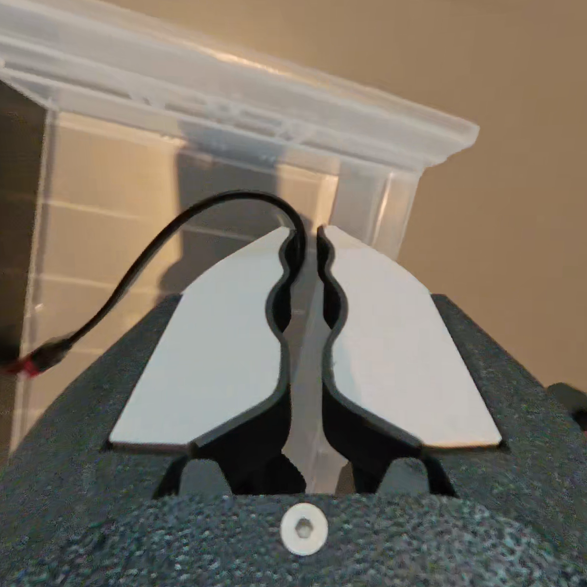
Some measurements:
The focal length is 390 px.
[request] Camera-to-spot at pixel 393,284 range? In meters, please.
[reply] 0.097
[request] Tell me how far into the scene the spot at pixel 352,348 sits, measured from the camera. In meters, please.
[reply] 0.080
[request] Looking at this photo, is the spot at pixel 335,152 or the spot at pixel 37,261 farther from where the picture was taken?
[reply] spot at pixel 37,261
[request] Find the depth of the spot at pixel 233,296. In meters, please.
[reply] 0.094
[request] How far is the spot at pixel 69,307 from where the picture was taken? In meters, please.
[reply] 0.190
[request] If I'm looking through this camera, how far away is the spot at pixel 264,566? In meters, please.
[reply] 0.048
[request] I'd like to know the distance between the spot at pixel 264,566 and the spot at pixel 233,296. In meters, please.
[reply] 0.057
